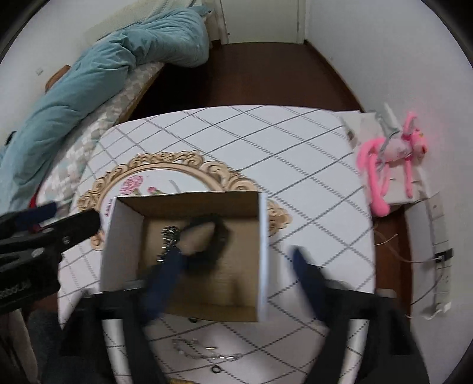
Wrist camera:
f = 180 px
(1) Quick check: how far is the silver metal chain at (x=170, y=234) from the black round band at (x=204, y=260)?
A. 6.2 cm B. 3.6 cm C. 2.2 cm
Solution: A
